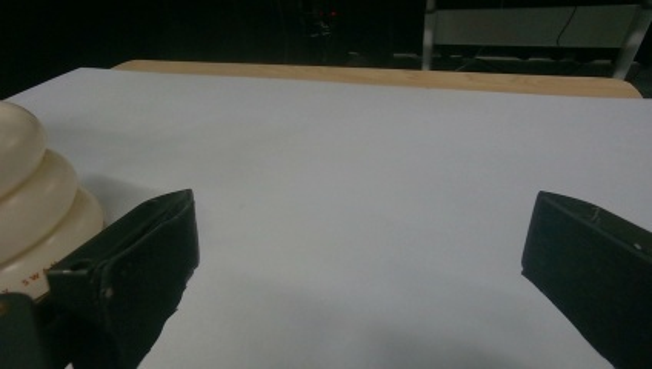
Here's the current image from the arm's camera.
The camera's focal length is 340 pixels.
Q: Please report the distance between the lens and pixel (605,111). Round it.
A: Approx. 28 centimeters
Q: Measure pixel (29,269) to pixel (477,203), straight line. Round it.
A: Approx. 26 centimeters
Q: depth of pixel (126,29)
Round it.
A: Approx. 93 centimeters
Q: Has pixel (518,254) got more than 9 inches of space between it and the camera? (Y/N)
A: N
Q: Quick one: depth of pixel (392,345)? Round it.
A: Approx. 15 centimeters
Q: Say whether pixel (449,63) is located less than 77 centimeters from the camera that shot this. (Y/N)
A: N
